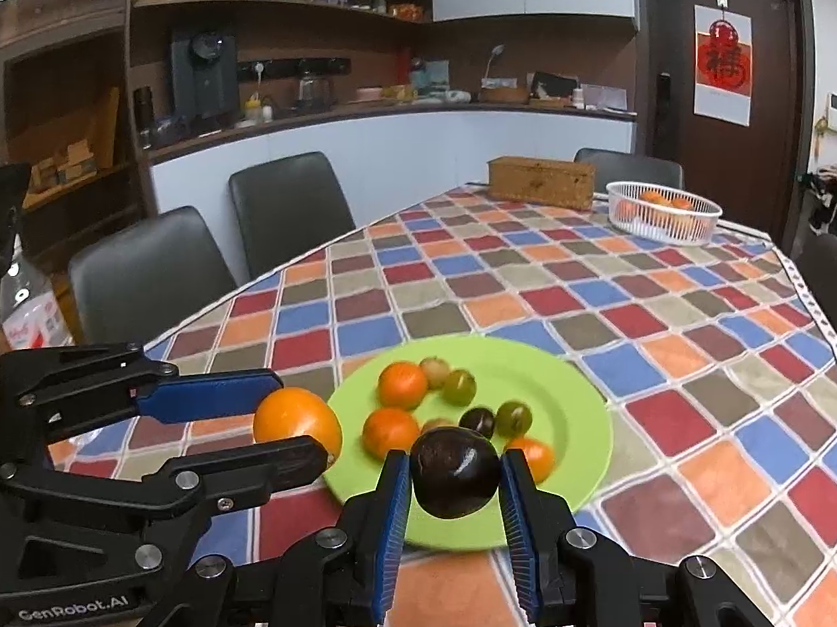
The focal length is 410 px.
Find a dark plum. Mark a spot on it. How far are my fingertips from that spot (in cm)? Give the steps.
Where the fingertips would meet: at (458, 463), depth ≈ 12.9 cm
Dark plum: at (454, 473), depth ≈ 11.2 cm
Forward = object depth - fingertip depth = 11.2 - 12.9 = -1.7 cm
Right of the fingertips ≈ -0.1 cm
Down from the fingertips ≈ -0.2 cm
Straight-line distance = sqrt(forward^2 + right^2 + down^2) = sqrt((-1.7)^2 + (-0.1)^2 + (-0.2)^2) = 1.7 cm
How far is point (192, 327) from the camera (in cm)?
47.3
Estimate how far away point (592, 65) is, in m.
1.633
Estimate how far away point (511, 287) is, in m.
0.530
